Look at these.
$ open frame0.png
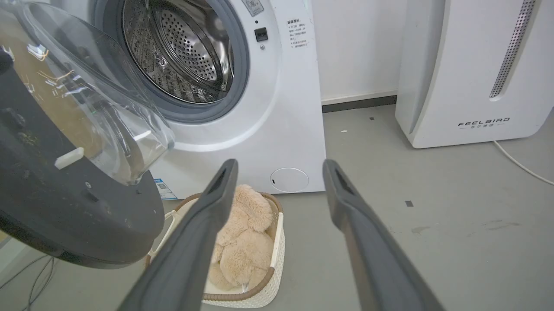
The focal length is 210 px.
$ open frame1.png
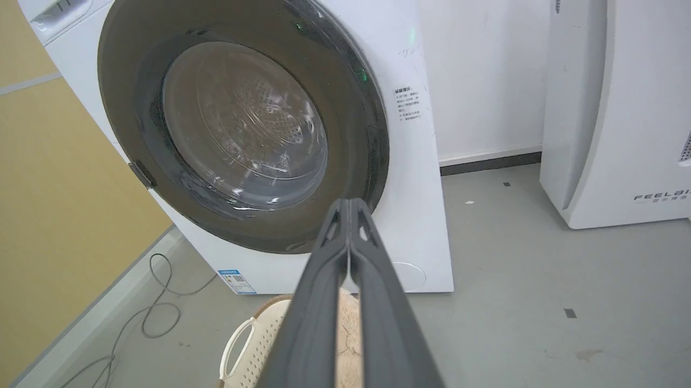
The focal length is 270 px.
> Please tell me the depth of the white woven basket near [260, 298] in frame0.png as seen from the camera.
404 mm.
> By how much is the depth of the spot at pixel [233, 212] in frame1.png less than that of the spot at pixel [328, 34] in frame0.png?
280 mm.
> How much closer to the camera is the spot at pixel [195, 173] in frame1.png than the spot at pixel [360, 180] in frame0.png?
158 mm.
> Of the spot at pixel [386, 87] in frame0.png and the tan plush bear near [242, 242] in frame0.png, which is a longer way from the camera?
The spot at pixel [386, 87] in frame0.png.
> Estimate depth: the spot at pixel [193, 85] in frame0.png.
813 mm.
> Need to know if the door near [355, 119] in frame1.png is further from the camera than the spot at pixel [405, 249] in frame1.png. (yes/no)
No.
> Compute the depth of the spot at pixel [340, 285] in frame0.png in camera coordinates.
478 mm.
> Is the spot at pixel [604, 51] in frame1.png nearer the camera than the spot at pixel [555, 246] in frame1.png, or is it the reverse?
The spot at pixel [604, 51] in frame1.png.
